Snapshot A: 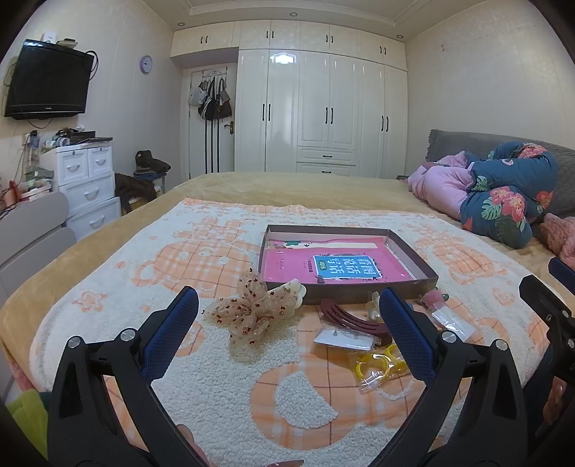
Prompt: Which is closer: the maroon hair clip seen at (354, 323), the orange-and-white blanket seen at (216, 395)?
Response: the orange-and-white blanket

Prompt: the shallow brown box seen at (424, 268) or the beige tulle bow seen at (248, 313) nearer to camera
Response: the beige tulle bow

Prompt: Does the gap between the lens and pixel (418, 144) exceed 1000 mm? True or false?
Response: true

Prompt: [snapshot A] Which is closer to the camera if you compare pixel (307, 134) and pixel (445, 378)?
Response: pixel (445, 378)

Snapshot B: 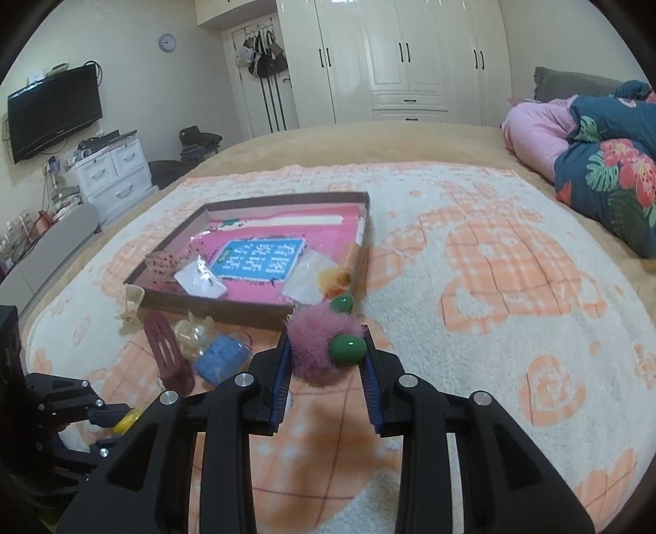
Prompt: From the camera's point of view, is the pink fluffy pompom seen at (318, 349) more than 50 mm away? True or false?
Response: true

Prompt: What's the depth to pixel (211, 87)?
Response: 2179 mm

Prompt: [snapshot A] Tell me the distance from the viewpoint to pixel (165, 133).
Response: 2492 mm

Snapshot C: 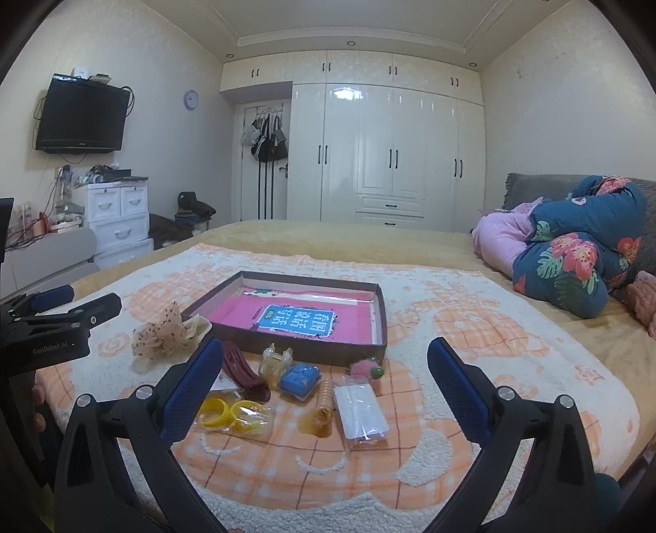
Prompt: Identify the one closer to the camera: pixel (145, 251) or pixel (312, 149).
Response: pixel (145, 251)

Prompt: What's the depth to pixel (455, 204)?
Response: 2586 mm

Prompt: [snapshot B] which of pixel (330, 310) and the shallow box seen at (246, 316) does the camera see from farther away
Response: the shallow box seen at (246, 316)

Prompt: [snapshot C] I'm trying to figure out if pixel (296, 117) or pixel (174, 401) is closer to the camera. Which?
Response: pixel (174, 401)

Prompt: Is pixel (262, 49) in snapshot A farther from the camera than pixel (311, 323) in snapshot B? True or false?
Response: true

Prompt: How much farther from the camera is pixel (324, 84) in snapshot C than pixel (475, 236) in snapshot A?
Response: 1786 mm

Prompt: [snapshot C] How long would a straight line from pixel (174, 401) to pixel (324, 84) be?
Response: 3186 mm

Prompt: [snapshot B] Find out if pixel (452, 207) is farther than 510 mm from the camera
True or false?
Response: false

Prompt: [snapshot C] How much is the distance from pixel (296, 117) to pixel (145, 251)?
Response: 2166 mm

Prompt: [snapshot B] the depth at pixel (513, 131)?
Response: 546 mm

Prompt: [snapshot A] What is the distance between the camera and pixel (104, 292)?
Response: 258 mm

